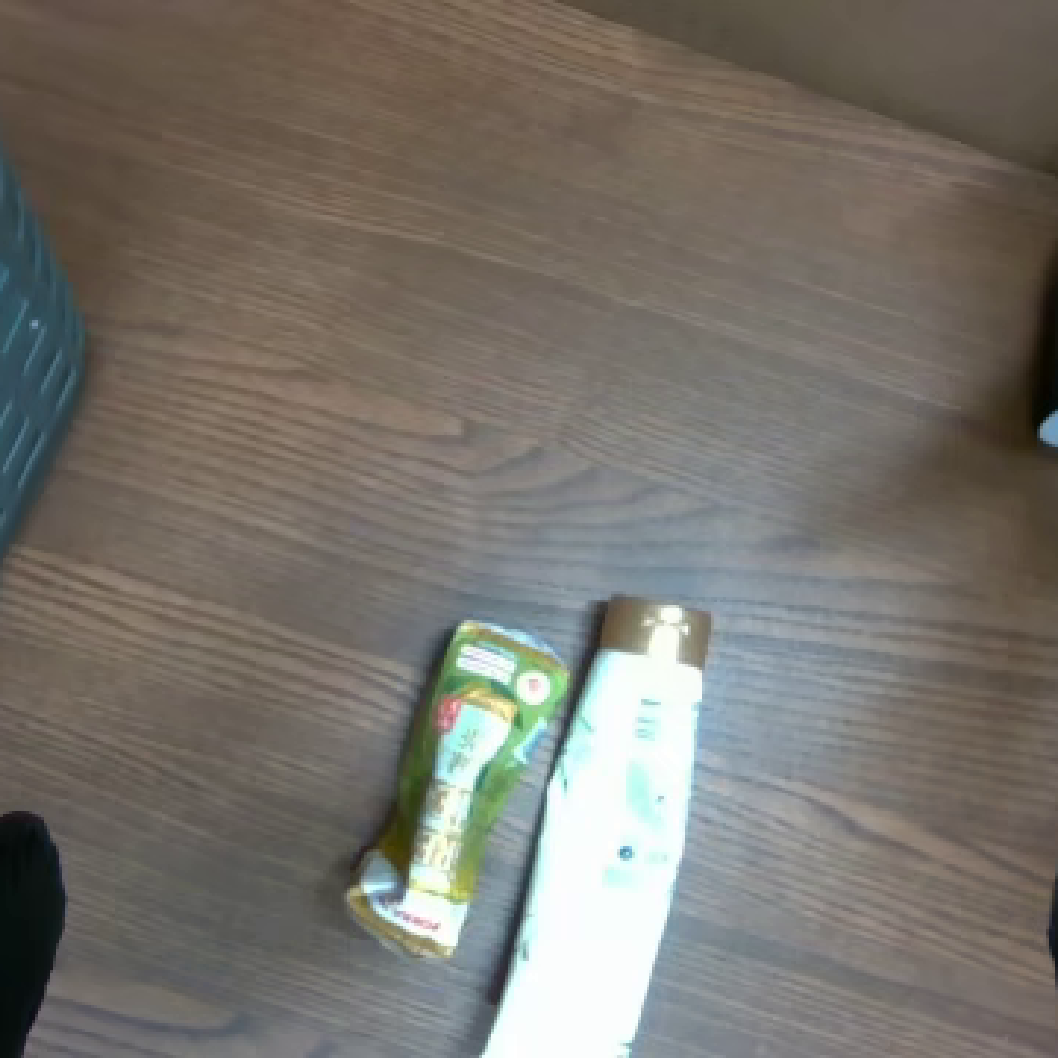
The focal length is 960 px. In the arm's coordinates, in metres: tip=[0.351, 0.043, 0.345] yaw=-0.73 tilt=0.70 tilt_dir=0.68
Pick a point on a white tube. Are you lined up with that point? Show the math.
White tube: pixel (612, 833)
Spot straight below the gripper: (435, 789)
Offset right in the image ≈ 0.075 m
Offset up in the image ≈ -0.018 m
Image right, in the arm's axes = (cos(yaw), sin(yaw)) = (cos(-0.73), sin(-0.73)) = (0.745, -0.667)
Image up, in the arm's axes = (-sin(yaw), cos(yaw)) = (0.667, 0.745)
Move = offset right × image right + offset up × image up = 0.075 × (0.745, -0.667) + (-0.018) × (0.667, 0.745) = (0.044, -0.063) m
Goal = tip + move = (0.351, 0.043) + (0.044, -0.063) = (0.395, -0.020) m
Distance to move = √(0.044² + (-0.063)²) = 0.077 m
Lined up (within 0.02 m)? 0.077 ≥ 0.02, so no
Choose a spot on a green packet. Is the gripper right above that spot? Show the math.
Green packet: pixel (501, 686)
Spot straight below the gripper: (435, 789)
Offset right in the image ≈ 0.026 m
Offset up in the image ≈ 0.042 m
Image right, in the arm's axes = (cos(yaw), sin(yaw)) = (cos(-0.73), sin(-0.73)) = (0.745, -0.667)
Image up, in the arm's axes = (-sin(yaw), cos(yaw)) = (0.667, 0.745)
Move = offset right × image right + offset up × image up = 0.026 × (0.745, -0.667) + 0.042 × (0.667, 0.745) = (0.047, 0.014) m
Goal = tip + move = (0.351, 0.043) + (0.047, 0.014) = (0.398, 0.057) m
Distance to move = √(0.047² + 0.014²) = 0.049 m
Lined up (within 0.02 m)? 0.049 ≥ 0.02, so no
